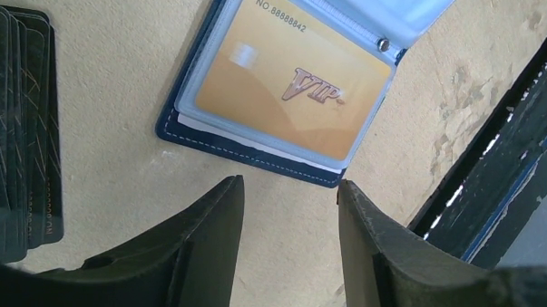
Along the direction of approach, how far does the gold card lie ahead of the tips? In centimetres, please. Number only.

4.6

